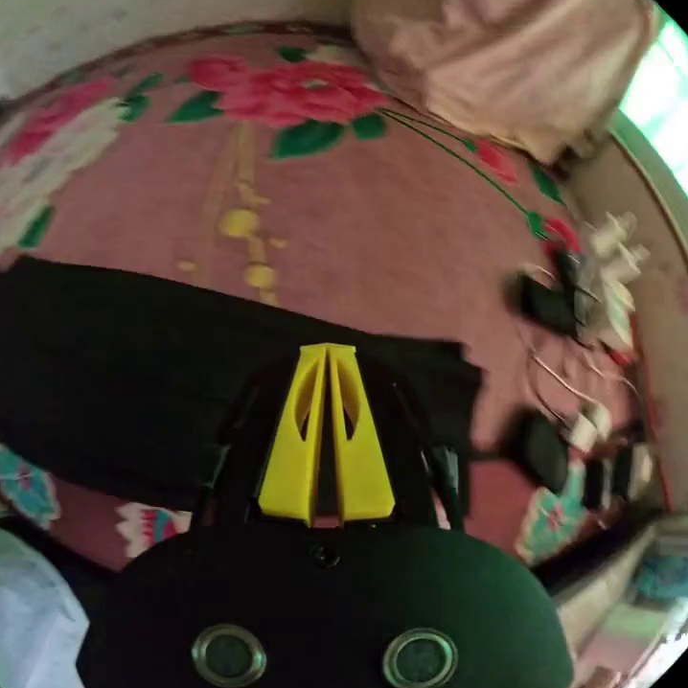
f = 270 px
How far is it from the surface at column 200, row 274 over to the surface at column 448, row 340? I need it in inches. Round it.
They're about 15 in apart.
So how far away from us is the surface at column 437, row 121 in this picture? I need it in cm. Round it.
The camera is 62 cm from the surface at column 437, row 121.
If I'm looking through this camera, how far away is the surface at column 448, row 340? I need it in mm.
396 mm.
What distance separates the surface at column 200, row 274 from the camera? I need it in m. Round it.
Its depth is about 0.36 m.
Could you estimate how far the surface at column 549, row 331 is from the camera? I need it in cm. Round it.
Estimated at 45 cm.
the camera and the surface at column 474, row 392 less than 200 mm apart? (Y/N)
N
